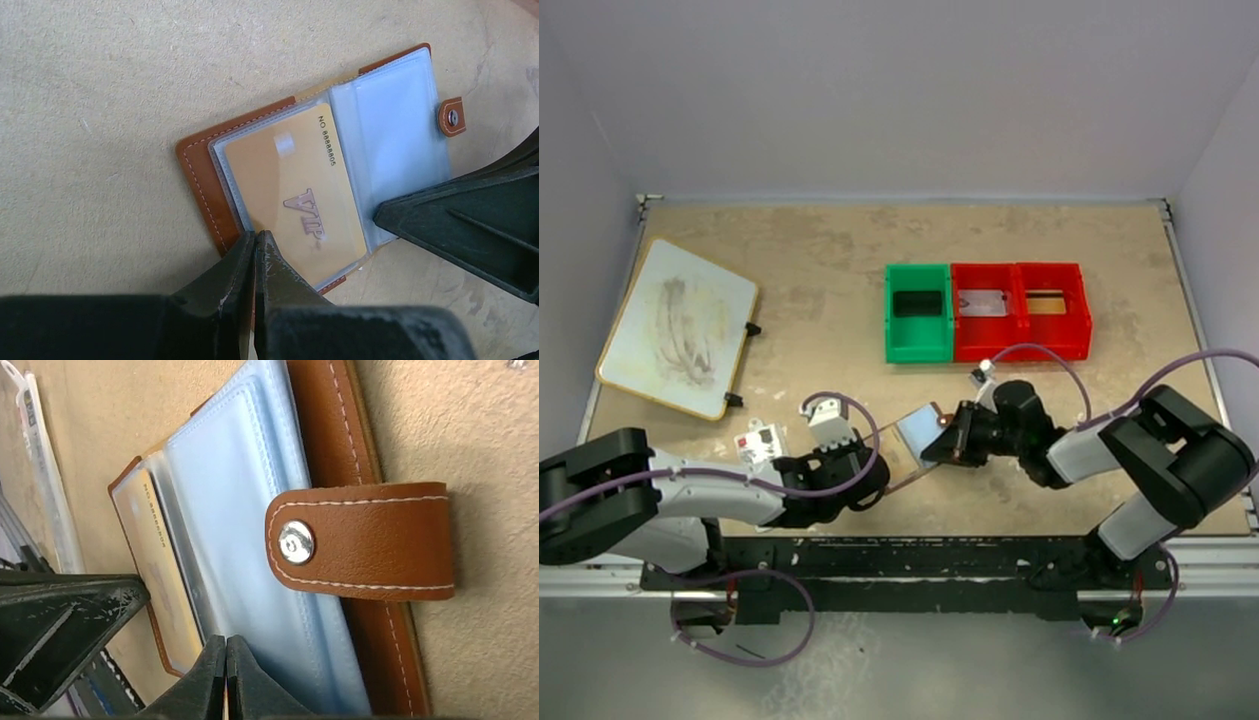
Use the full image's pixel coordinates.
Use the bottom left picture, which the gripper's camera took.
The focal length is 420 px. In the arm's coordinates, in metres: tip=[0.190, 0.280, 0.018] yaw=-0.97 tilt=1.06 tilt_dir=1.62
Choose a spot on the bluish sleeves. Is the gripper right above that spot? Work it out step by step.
Bluish sleeves: at (233, 499)
Where the gripper would land: (246, 636)
Error right in the image ≈ 0.014 m, after correcting for the viewing angle (in raw pixels, the point is left of the landing spot)
Error up in the image ≈ 0.054 m
Image right, in the arm's axes = (cos(yaw), sin(yaw)) = (cos(-0.97), sin(-0.97)) = (0.565, -0.825)
Image up, in the arm's axes = (-sin(yaw), cos(yaw)) = (0.825, 0.565)
Move = error right × image right + error up × image up = 0.014 × (0.565, -0.825) + 0.054 × (0.825, 0.565) = (0.052, 0.019) m
New position = tip + move = (0.190, 0.280) + (0.052, 0.019) = (0.242, 0.299) m
Length of the move = √(0.052² + 0.019²) = 0.055 m
Lined up (within 0.02 m)? 0.055 ≥ 0.02, so no
